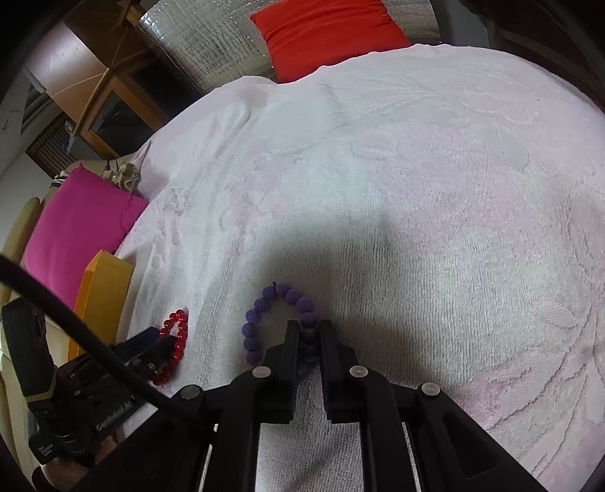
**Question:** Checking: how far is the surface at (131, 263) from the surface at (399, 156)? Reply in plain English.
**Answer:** Looks like 40 cm.

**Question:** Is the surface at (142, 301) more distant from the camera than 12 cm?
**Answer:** Yep

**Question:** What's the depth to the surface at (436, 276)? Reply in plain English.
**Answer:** 11 cm.

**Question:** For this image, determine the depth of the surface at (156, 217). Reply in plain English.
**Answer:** About 32 cm from the camera.

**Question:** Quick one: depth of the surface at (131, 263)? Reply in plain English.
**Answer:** The camera is 31 cm from the surface at (131, 263).

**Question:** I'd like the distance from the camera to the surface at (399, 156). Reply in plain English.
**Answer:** It's roughly 15 cm from the lens.

